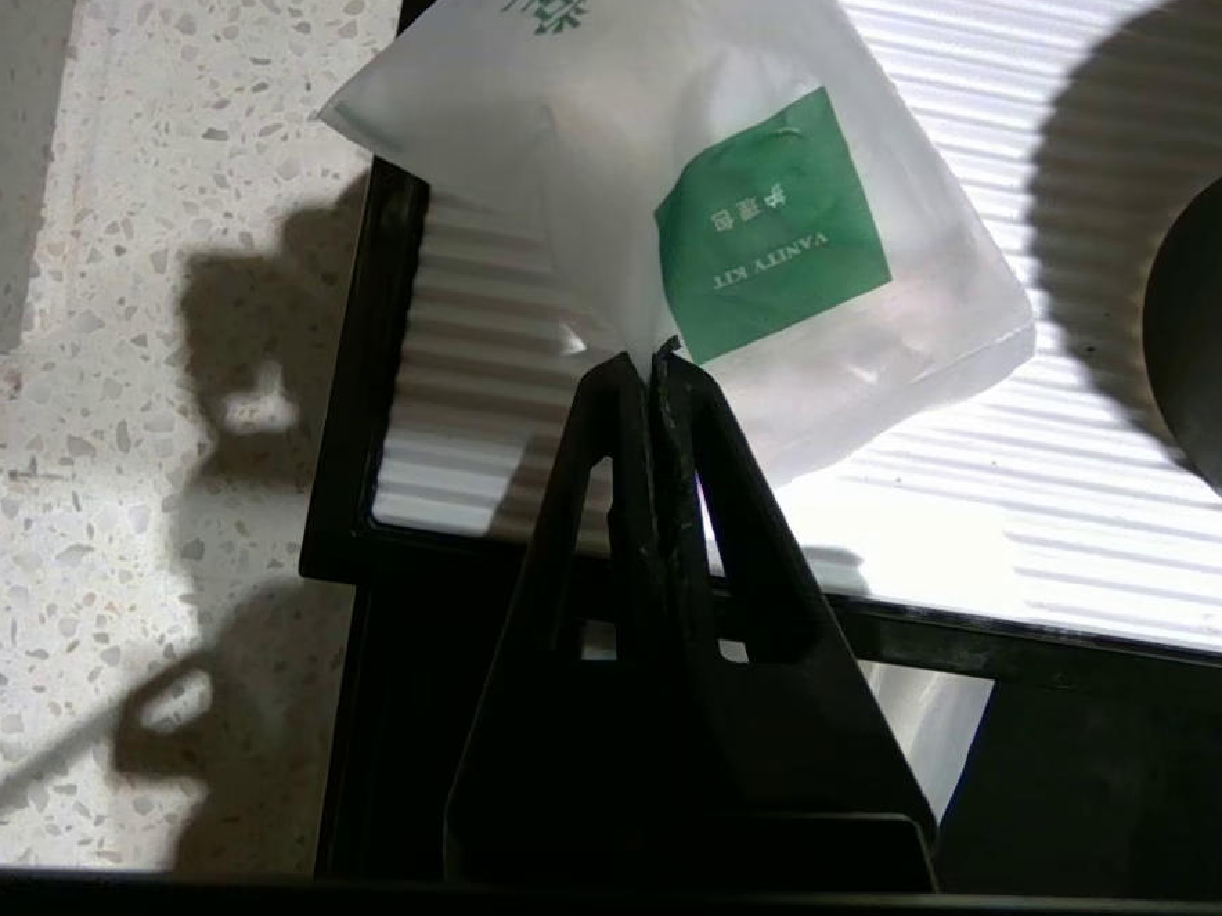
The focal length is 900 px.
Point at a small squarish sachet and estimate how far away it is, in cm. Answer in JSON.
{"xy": [764, 223], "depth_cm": 13.2}
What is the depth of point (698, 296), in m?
0.132
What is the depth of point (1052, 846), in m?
0.202
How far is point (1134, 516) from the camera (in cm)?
15.4
